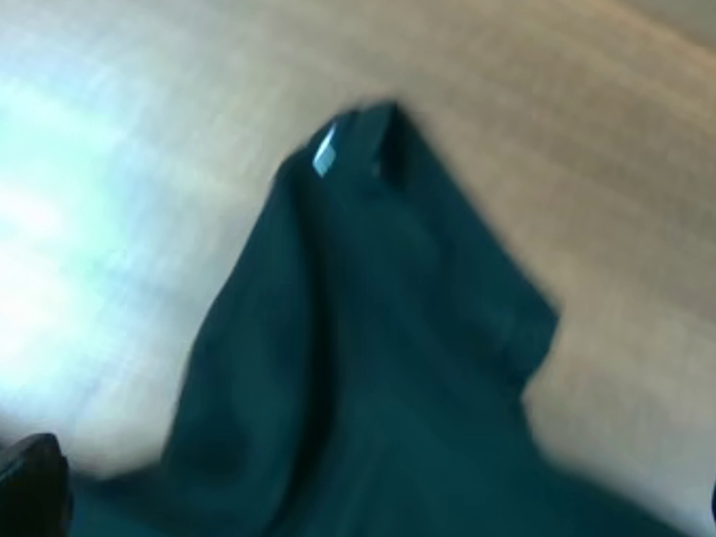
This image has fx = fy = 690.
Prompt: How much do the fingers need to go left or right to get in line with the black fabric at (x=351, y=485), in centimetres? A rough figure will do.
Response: 2 cm to the left

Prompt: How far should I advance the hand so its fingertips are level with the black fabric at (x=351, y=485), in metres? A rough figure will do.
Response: about 0.14 m

